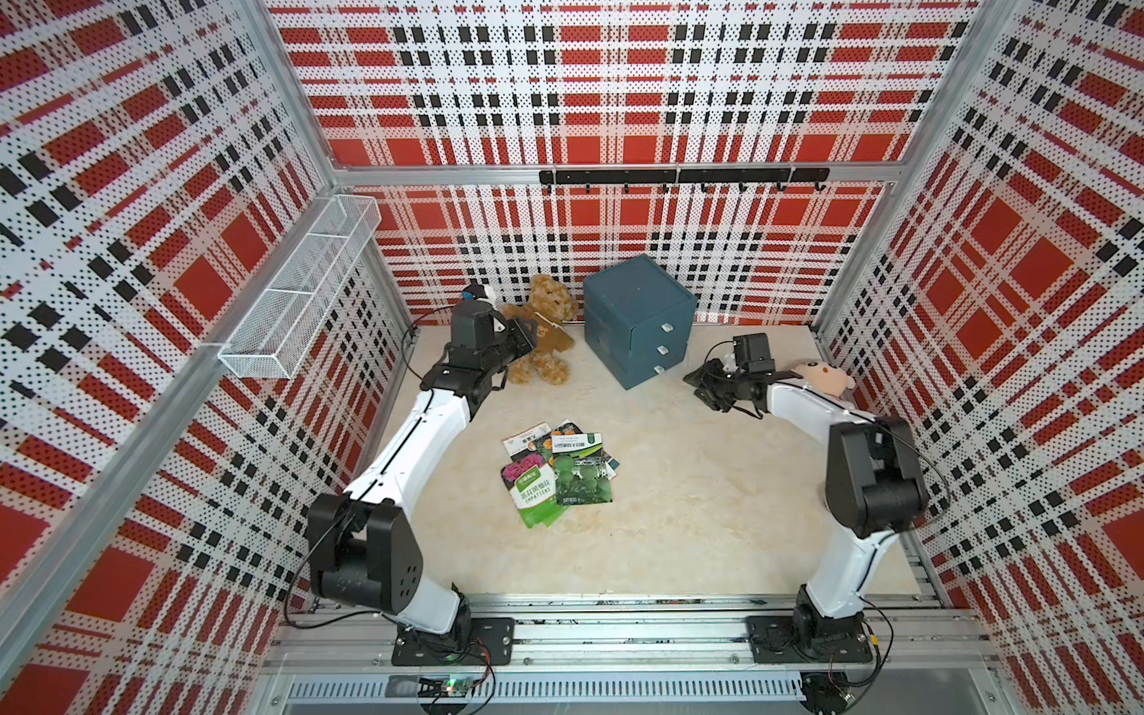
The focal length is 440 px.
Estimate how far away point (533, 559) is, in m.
0.848
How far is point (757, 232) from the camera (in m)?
1.064
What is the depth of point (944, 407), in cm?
84.6
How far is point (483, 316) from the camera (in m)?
0.629
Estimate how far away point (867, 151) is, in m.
0.902
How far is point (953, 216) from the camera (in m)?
0.824
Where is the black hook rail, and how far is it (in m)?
(819, 177), 0.909 m
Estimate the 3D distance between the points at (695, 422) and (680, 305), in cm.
28.0
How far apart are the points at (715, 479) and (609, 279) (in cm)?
51.7
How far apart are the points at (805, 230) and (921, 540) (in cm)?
72.6
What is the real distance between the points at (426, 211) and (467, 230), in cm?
9.7
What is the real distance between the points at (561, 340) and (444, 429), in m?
0.657
